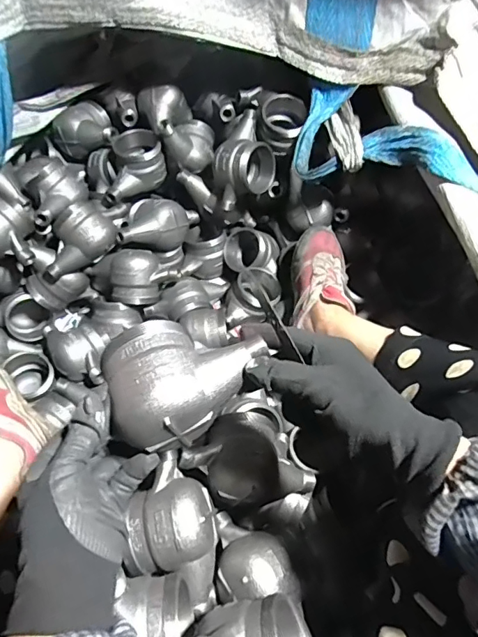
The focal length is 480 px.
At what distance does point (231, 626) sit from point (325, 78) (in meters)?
0.709

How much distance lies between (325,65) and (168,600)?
2.322 feet

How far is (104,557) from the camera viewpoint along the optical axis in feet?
1.013

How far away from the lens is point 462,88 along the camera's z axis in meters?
0.617

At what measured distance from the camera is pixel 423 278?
2.585 ft

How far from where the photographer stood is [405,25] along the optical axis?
65.1 cm

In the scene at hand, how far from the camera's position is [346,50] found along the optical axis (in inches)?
26.89

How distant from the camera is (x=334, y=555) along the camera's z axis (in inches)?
21.14

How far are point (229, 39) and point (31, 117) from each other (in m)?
0.360

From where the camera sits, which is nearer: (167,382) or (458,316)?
(167,382)

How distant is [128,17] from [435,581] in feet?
2.476

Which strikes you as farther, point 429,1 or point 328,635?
point 429,1

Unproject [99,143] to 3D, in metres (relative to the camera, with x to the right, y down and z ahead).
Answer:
(-0.238, -0.299, 0.816)

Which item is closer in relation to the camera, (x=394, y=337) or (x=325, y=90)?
(x=394, y=337)

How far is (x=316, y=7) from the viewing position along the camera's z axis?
668 mm

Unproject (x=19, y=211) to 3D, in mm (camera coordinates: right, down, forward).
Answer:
(-326, -159, 712)

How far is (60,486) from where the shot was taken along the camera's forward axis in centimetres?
31.2

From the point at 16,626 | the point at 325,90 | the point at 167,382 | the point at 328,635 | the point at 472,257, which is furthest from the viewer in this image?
the point at 325,90

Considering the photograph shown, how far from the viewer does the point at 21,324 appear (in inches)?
33.11

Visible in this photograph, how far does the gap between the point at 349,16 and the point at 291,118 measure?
16.7 centimetres

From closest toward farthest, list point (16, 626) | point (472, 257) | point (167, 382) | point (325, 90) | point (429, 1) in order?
point (16, 626), point (167, 382), point (472, 257), point (429, 1), point (325, 90)

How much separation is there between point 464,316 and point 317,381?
531 millimetres

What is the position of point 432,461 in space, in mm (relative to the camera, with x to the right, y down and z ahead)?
(124, 92, 307)
